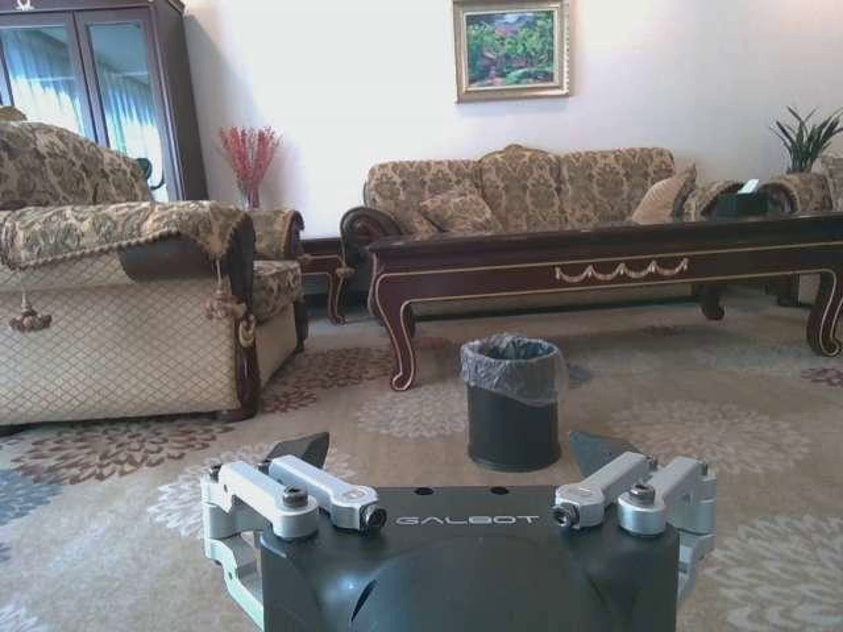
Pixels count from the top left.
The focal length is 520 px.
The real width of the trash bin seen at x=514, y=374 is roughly 20.2 centimeters.
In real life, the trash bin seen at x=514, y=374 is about 33.7 centimeters long.
